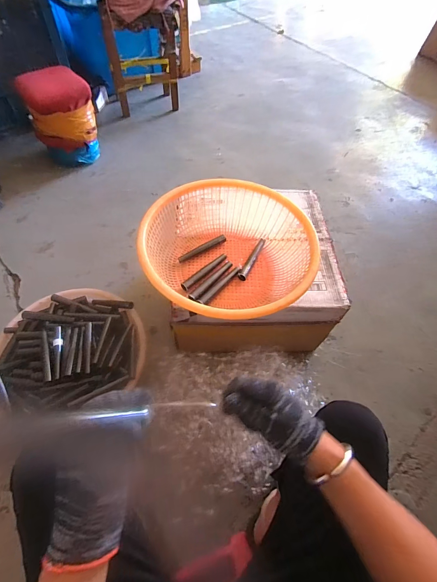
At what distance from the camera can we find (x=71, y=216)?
122.0 centimetres

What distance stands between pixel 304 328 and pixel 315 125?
139.1 centimetres

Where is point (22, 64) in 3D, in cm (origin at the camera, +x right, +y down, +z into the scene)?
(-92.5, -107.1, 135.4)

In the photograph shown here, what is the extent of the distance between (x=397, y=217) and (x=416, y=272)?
301 millimetres

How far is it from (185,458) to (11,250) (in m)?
0.979

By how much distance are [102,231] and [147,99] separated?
97.9cm

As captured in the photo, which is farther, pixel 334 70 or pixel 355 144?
pixel 334 70

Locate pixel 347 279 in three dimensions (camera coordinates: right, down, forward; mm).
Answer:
(521, -49, 1170)

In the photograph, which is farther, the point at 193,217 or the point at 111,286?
the point at 111,286

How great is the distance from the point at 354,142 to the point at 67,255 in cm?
161.0

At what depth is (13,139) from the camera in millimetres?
1403

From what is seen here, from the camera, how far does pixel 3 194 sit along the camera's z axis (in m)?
1.238

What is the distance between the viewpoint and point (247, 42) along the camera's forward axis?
83.43 inches

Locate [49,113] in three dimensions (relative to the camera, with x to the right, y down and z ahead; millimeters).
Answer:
(-663, -697, 1125)

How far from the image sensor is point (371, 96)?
1805mm

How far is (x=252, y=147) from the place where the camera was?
1.563 metres

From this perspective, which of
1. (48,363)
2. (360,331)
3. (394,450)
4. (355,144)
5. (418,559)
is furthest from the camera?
(355,144)

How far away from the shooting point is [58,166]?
4.462 feet

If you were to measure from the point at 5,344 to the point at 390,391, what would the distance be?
1.119 metres

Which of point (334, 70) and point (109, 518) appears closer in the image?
point (109, 518)

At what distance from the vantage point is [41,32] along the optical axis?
1.339m

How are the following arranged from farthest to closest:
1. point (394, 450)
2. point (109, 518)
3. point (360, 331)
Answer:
point (360, 331) → point (394, 450) → point (109, 518)

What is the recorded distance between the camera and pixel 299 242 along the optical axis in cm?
72.6
